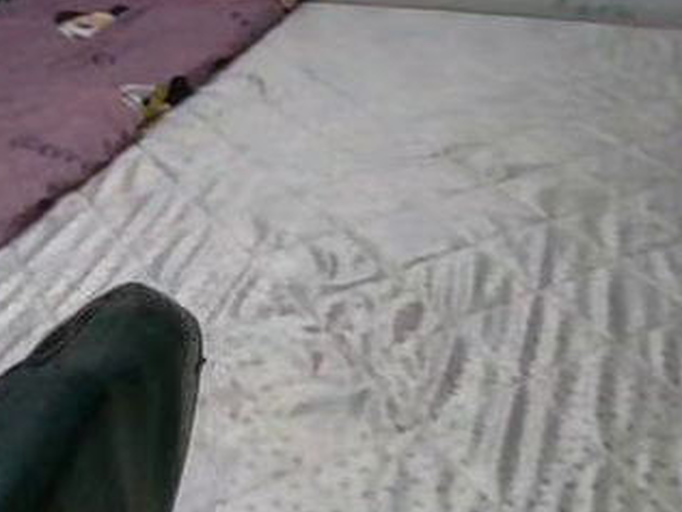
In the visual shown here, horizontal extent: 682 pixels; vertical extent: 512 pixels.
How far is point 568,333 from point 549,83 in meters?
0.540

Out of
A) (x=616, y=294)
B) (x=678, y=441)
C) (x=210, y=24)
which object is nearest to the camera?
(x=678, y=441)

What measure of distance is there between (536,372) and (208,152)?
1.691ft

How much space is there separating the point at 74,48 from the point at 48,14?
6.15 inches

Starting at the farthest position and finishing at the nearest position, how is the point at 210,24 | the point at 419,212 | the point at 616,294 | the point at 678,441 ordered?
the point at 210,24, the point at 419,212, the point at 616,294, the point at 678,441

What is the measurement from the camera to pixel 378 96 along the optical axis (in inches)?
45.33

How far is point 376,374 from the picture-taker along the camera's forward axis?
2.277 ft

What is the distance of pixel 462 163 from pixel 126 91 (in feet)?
1.416

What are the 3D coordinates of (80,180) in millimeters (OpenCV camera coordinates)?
(-280, -80, 992)

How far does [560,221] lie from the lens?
0.871 metres

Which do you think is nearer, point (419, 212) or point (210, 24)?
point (419, 212)

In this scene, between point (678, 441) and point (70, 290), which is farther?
point (70, 290)

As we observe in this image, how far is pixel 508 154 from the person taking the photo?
99.9cm

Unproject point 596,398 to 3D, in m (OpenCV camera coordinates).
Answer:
(0.194, 0.109, 0.652)

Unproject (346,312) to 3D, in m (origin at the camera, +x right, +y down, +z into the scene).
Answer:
(0.005, 0.050, 0.767)

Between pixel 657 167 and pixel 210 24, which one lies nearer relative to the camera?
pixel 657 167

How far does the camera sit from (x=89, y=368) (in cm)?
7.8

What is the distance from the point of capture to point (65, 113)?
107.8 centimetres

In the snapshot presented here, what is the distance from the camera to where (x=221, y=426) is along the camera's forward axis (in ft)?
2.154

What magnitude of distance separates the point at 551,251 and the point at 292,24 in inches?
28.39

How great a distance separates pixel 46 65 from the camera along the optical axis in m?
1.220

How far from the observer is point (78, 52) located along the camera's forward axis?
4.098ft

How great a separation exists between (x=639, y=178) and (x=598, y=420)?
39.1cm
